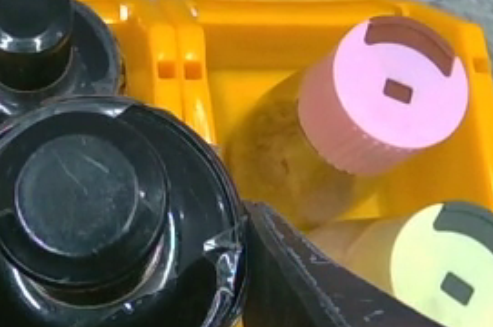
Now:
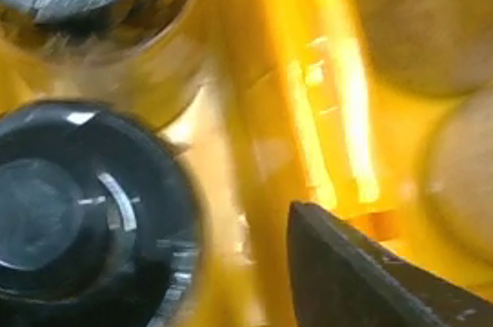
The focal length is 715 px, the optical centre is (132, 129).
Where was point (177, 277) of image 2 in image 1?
moved
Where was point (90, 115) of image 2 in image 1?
moved
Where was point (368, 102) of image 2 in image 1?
hidden
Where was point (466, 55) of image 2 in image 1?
[303, 200]
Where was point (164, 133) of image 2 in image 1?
hidden
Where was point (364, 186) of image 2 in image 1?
hidden
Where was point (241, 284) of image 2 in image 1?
out of view
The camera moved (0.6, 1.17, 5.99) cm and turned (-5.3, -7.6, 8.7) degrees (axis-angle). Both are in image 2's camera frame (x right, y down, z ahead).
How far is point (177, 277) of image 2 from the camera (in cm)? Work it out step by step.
In image 1: it moved, so can't triangulate
Depth ≈ 13.4 cm
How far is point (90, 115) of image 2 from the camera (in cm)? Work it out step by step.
In image 1: it moved, so can't triangulate
Depth ≈ 13.8 cm
